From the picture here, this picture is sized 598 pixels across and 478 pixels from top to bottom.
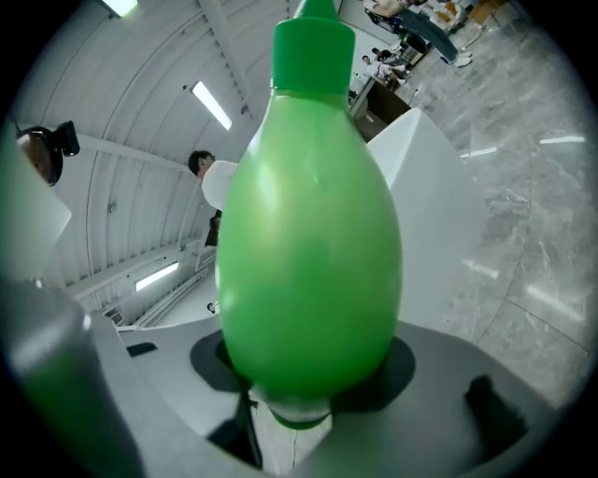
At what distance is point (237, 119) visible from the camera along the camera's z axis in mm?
2566

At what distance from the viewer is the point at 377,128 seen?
115.9 centimetres

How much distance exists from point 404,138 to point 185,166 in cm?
287.2

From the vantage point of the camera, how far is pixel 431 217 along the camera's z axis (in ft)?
1.028

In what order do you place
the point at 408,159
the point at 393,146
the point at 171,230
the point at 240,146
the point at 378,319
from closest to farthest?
the point at 378,319 → the point at 408,159 → the point at 393,146 → the point at 171,230 → the point at 240,146

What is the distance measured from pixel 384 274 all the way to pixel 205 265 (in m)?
5.327

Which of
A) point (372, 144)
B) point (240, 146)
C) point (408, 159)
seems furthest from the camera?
point (240, 146)

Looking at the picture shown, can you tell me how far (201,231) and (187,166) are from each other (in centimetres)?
208.9

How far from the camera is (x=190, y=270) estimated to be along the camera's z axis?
3.466m

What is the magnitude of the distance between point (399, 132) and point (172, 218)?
141.63 inches

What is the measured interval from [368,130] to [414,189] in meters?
1.246

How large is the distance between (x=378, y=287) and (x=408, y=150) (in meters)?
0.401

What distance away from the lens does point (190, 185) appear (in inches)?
94.41

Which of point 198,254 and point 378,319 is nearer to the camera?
point 378,319

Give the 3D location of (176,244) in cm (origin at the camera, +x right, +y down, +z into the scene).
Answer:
(-288.2, 12.0, 262.4)

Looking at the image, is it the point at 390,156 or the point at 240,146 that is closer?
the point at 390,156

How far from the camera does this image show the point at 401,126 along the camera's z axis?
345 mm

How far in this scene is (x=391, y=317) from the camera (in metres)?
0.066

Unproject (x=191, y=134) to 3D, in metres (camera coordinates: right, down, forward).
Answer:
(-1.889, -1.778, 1.719)

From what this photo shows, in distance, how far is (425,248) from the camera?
0.332 meters

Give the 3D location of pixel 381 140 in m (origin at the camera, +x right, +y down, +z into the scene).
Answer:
(0.333, -0.411, 0.475)

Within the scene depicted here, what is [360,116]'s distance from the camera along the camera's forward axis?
3.496 feet

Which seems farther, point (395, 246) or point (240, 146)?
point (240, 146)
